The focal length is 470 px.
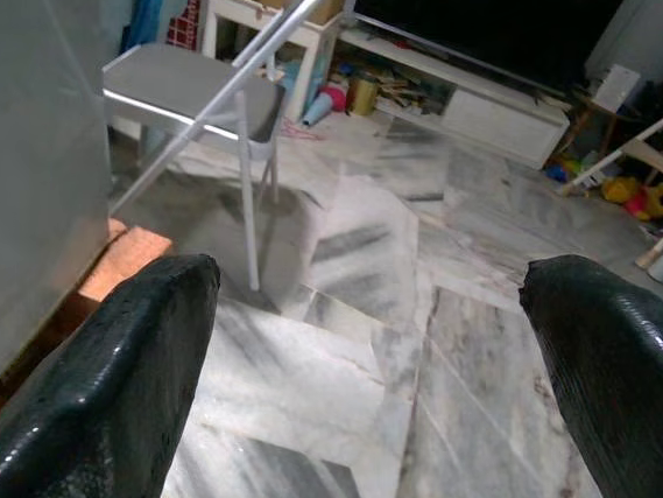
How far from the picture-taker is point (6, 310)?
60.7cm

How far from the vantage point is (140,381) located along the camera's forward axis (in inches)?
2.49

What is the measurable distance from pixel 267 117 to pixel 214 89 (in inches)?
5.70

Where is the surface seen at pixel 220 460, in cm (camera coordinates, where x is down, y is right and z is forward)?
(38.9, -20.4, 87.3)

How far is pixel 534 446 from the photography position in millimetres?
1091

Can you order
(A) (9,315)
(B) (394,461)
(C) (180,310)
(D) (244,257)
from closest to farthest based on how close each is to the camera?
(C) (180,310) < (A) (9,315) < (B) (394,461) < (D) (244,257)

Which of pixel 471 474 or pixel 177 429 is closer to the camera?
pixel 177 429

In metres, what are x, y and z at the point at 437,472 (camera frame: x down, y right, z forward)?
(0.462, 0.219, 0.972)

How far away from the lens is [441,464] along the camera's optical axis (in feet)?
3.240

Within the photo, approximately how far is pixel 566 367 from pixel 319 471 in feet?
3.020

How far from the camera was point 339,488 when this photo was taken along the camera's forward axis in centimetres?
89.7

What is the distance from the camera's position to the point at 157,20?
1133 mm

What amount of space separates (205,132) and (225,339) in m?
0.456

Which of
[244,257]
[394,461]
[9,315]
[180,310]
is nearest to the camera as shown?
[180,310]

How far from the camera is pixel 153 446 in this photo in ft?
0.226

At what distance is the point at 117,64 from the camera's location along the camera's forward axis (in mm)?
1018

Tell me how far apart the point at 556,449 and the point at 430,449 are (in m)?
0.335

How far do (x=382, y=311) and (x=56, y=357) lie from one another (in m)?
1.242

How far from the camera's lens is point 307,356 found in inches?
43.24

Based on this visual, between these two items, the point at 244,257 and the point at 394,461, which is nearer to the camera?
the point at 394,461

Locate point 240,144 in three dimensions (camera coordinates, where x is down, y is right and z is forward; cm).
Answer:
(-21.3, -18.4, 94.9)

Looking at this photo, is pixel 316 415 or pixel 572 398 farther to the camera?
pixel 316 415

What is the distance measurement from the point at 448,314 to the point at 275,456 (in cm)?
66.2
